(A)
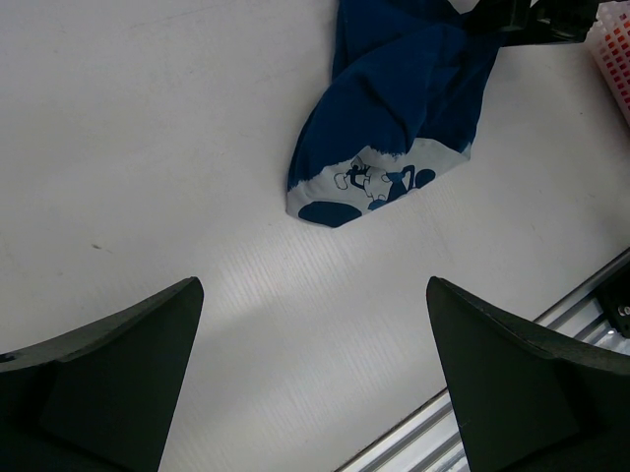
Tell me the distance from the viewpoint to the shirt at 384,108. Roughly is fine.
33 centimeters
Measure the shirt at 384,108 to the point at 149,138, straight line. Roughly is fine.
21 centimeters
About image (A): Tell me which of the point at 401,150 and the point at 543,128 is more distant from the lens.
the point at 543,128
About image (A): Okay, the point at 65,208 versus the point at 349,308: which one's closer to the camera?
the point at 65,208
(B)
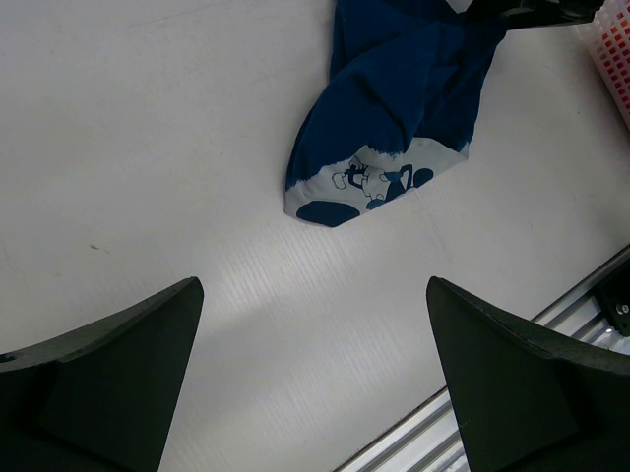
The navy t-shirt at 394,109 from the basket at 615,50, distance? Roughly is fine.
37 centimeters
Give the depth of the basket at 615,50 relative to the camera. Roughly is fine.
49 centimeters
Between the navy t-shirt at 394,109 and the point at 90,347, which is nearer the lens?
the point at 90,347
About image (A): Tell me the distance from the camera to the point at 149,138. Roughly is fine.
34 centimeters
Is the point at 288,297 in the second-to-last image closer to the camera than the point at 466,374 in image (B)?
nope
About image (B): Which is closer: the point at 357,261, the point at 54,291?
the point at 54,291
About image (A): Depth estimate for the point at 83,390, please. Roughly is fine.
8 centimeters
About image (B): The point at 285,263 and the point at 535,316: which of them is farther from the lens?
the point at 535,316
